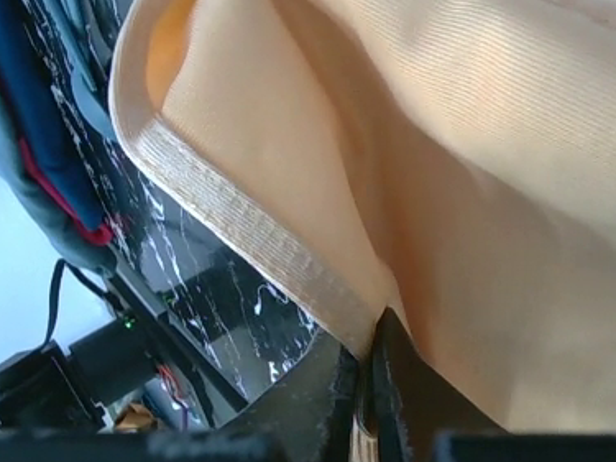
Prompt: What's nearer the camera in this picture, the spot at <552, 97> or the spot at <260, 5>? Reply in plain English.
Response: The spot at <552, 97> and the spot at <260, 5> differ in depth, and the closer of them is the spot at <552, 97>.

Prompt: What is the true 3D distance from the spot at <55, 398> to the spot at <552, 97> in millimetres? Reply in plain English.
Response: From the spot at <55, 398> to the spot at <552, 97> it is 515 mm.

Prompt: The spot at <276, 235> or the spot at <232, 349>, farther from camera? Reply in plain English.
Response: Between the spot at <276, 235> and the spot at <232, 349>, the greater distance from the camera belongs to the spot at <232, 349>.

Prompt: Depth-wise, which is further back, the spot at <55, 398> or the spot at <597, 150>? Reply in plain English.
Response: Seen from the camera, of the spot at <55, 398> and the spot at <597, 150> the further one is the spot at <55, 398>.

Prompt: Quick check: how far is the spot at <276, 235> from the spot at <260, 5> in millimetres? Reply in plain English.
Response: The distance of the spot at <276, 235> from the spot at <260, 5> is about 41 mm.

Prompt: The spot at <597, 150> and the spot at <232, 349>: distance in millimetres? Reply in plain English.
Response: The direct distance between the spot at <597, 150> and the spot at <232, 349> works out to 318 mm.

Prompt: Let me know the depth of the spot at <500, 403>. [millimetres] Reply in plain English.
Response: The spot at <500, 403> appears at a camera distance of 136 mm.

